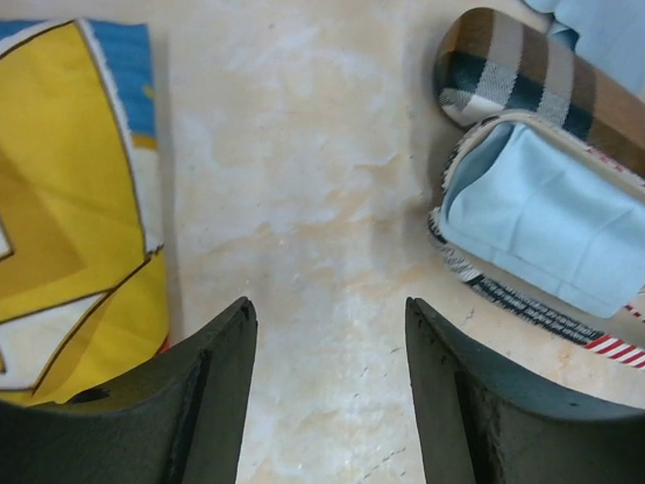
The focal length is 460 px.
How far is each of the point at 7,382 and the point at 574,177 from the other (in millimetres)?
261

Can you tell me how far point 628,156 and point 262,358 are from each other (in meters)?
0.218

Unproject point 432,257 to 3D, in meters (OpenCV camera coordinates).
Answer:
(0.059, 0.008, 0.241)

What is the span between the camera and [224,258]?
20.8cm

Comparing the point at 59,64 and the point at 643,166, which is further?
the point at 643,166

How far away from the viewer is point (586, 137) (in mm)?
230

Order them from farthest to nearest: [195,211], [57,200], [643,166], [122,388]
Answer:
[643,166]
[195,211]
[57,200]
[122,388]

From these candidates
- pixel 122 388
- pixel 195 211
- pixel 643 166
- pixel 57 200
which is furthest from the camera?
pixel 643 166

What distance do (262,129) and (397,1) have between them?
10.7 cm

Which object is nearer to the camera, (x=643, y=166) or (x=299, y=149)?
(x=299, y=149)

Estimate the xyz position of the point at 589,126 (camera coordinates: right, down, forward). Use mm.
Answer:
(137, -60, 231)

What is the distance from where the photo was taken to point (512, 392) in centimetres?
7.4

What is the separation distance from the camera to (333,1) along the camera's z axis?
0.768ft

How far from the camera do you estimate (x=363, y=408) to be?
0.223 meters

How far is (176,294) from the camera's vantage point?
20.0 cm

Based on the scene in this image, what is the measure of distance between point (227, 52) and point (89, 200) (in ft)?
0.313

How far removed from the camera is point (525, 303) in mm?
190

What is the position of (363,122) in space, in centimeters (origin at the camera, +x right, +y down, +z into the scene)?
(2.1, -6.1, 23.4)

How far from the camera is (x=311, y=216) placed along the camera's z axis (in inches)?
8.75

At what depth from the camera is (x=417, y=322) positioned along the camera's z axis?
128 millimetres

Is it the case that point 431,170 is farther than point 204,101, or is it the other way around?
point 431,170

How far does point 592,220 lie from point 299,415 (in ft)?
0.588
